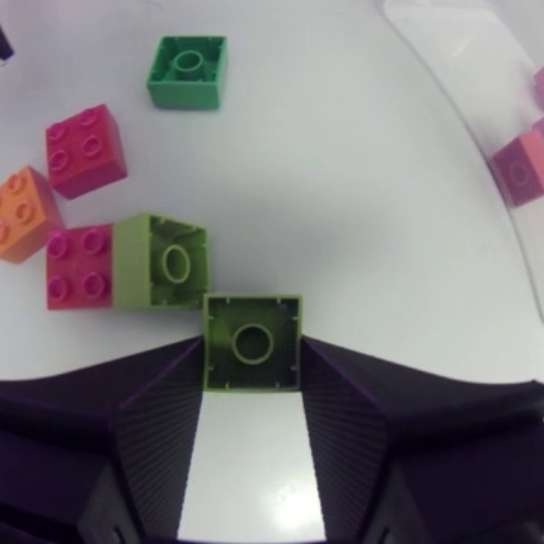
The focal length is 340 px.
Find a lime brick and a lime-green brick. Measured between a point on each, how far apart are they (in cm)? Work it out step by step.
Lime brick: pixel (251, 322), depth ≈ 10.4 cm
Lime-green brick: pixel (160, 266), depth ≈ 10.9 cm
Gap across the image ≈ 3.4 cm
Depth gap = 10.9 − 10.4 = 0.5 cm
Total distance = √(gap across the image² + depth gap²) = √(3.4² + 0.5²) = 3.4 cm
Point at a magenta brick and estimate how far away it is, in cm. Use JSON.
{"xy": [83, 145], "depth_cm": 12.4}
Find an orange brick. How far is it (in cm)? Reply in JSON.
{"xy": [20, 210], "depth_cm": 11.9}
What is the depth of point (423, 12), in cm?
17.6
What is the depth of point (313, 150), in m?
0.15
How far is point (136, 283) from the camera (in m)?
0.11
